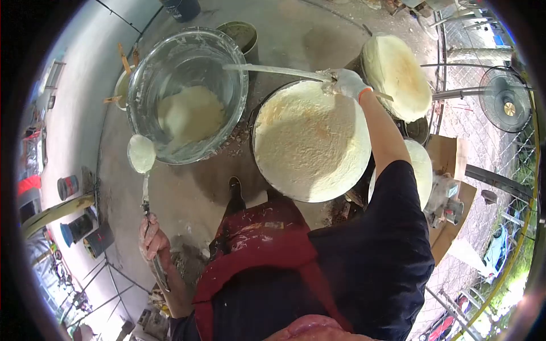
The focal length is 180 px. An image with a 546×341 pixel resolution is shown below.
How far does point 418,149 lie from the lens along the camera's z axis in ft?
1.801

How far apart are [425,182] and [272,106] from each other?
0.704 meters

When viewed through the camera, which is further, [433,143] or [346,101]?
[433,143]

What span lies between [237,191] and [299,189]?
744 millimetres

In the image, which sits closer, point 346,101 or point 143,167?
point 143,167

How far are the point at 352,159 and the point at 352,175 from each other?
0.179 feet

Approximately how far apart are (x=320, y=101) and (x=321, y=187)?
27.0 cm

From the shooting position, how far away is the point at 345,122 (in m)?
0.507

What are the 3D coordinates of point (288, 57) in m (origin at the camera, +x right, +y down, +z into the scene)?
(0.026, -0.926, 1.070)

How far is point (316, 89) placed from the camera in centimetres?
47.2

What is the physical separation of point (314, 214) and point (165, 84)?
143.1 centimetres

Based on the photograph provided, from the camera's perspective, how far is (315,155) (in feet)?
1.702

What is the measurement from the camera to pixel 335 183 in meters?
0.556

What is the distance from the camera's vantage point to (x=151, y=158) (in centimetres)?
29.1

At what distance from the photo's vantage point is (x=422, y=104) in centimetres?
54.4

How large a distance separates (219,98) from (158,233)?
628 mm

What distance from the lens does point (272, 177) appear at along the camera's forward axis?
1.717ft

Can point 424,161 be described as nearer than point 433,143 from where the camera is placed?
Yes

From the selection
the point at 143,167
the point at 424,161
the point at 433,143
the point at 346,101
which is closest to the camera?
the point at 143,167

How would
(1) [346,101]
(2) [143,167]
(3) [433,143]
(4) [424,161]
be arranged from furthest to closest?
(3) [433,143]
(4) [424,161]
(1) [346,101]
(2) [143,167]

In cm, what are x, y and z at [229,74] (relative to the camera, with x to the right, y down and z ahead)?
(-24.2, -46.1, 62.6)

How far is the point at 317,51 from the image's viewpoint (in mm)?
1039

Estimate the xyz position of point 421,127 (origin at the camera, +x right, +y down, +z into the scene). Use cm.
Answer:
(105.9, -42.3, 100.7)
